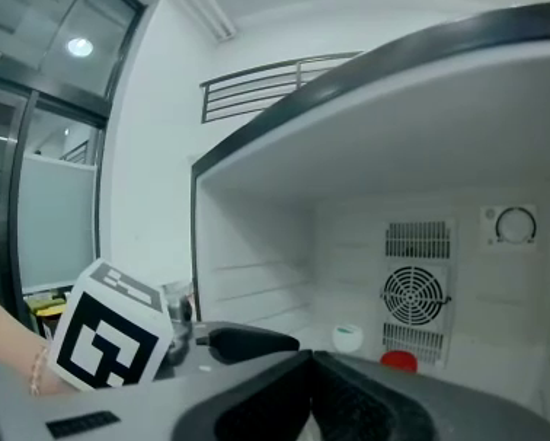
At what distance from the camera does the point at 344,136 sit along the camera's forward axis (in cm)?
13.1

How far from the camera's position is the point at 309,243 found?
37.2 centimetres

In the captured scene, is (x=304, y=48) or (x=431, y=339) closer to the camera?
(x=431, y=339)

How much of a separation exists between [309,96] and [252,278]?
0.799 ft

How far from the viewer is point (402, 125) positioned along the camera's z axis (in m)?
0.107

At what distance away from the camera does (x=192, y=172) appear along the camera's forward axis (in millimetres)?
284

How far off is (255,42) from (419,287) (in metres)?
4.410

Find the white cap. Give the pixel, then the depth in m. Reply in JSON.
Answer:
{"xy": [345, 336], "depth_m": 0.198}

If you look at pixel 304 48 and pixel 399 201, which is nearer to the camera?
pixel 399 201

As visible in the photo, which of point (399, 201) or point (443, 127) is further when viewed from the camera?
point (399, 201)

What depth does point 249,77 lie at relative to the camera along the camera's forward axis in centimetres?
321.1

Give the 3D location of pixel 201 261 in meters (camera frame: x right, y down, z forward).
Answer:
(-0.090, 0.048, 0.264)

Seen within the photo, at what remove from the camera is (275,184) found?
25.3 cm

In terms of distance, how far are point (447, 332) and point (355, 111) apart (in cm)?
28.0

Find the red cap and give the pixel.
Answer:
(399,363)

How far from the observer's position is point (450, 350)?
19.3 cm

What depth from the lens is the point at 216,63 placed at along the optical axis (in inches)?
138.88

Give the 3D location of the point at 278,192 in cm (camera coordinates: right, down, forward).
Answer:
(0.4, -3.7, 29.3)

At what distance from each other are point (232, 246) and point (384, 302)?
0.227m
